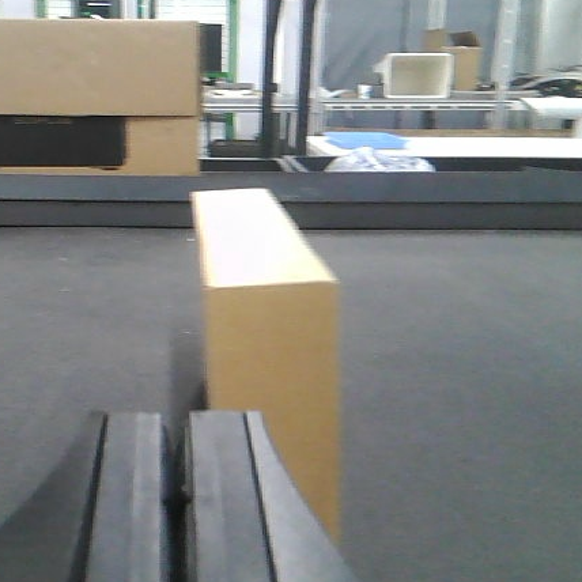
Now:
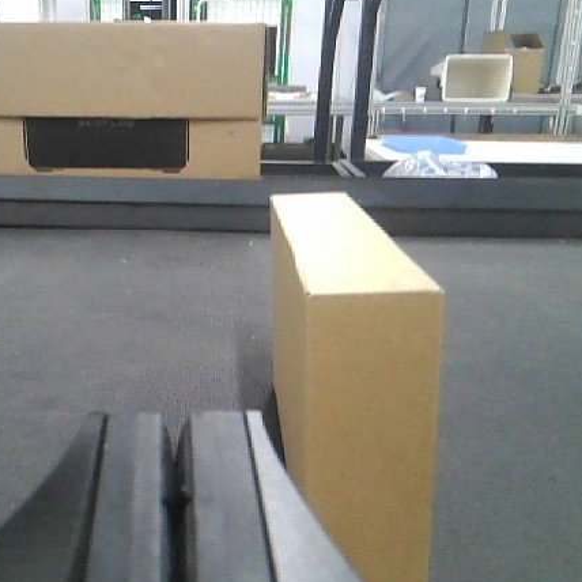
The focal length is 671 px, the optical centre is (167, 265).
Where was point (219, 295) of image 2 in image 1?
[156, 291]
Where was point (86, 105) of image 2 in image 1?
[23, 102]
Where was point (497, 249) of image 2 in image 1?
[426, 241]
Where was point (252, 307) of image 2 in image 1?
[187, 302]
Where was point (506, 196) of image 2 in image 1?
[435, 189]
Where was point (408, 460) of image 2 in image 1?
[313, 444]
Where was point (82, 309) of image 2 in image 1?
[17, 308]
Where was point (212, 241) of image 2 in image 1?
[153, 237]
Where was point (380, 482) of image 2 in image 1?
hidden
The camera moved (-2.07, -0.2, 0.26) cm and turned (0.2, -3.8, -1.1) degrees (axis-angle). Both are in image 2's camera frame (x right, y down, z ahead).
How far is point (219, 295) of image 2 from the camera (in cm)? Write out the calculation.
Same point in image 1: (156, 291)
Lens distortion: small
Corrected for the turn = (156, 291) rotated by (-0.2, 3.8, 1.1) degrees = (200, 294)
Disparity in x = 200 − 219 = -19 px
Pixels from centre = 200 − 167 = 33 px
Depth = (focal length × move right − pixels from centre × move ahead) ÷ disparity = (671 × (-2.07) − 33 × 0.26) ÷ (-19) = (-1388.97 − 8.58) ÷ (-19) = -1397.55 ÷ (-19) = 73.6 cm
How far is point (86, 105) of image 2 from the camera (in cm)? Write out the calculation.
Same point in image 1: (23, 102)
Lens distortion: small
Corrected for the turn = (23, 102) rotated by (-0.2, 3.8, 1.1) degrees = (72, 104)
Disparity in x = 72 − 86 = -14 px
Pixels from centre = 72 − 167 = -95 px
Depth = (focal length × move right − pixels from centre × move ahead) ÷ disparity = (671 × (-2.07) − (-95) × 0.26) ÷ (-14) = (-1388.97 − (-24.7)) ÷ (-14) = -1364.27 ÷ (-14) = 97.4 cm
